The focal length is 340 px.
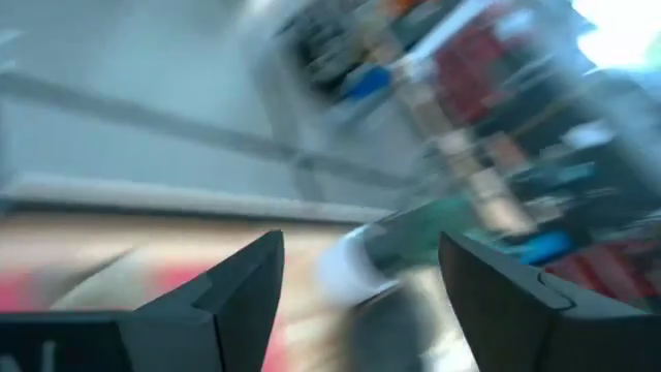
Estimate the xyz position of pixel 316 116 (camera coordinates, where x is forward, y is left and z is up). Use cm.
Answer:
(287.7, 14.4, 62.5)

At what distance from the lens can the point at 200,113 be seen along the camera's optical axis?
1.832 m

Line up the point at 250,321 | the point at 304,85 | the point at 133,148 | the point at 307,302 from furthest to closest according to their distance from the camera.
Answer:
the point at 304,85
the point at 133,148
the point at 307,302
the point at 250,321

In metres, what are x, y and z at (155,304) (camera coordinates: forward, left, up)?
(0.062, 0.033, -0.022)

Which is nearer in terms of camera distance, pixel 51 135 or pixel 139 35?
pixel 51 135

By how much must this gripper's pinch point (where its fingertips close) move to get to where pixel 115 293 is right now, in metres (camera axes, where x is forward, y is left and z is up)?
(0.176, 0.198, -0.071)

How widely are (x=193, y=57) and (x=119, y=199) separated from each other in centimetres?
204.7

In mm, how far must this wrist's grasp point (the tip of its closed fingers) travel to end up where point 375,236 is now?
383

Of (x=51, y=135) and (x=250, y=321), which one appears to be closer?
(x=250, y=321)

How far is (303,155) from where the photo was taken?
91.41 inches

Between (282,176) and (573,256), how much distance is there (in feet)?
10.459

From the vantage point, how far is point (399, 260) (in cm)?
45.7

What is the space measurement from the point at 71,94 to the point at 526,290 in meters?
1.710

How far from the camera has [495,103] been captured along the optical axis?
3.711m

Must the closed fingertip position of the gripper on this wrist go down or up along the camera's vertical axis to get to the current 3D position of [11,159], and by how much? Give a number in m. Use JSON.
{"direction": "up", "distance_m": 0.112}

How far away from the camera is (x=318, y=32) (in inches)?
123.23

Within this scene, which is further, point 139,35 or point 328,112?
point 328,112

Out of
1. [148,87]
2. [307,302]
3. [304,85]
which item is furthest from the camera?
[304,85]

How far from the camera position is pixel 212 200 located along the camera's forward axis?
0.417m

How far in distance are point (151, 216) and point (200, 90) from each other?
179.4 centimetres

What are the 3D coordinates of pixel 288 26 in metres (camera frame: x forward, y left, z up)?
(3.399, 0.455, 1.660)

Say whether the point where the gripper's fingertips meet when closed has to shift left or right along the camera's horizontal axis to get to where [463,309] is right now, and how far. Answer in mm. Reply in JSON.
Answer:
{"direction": "right", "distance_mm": 25}

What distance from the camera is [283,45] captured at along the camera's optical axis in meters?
3.259

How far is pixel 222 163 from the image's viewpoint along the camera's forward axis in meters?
1.714

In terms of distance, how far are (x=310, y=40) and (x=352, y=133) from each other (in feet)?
3.259

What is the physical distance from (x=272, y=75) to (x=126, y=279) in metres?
2.622

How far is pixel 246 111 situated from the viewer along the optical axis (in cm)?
215.2
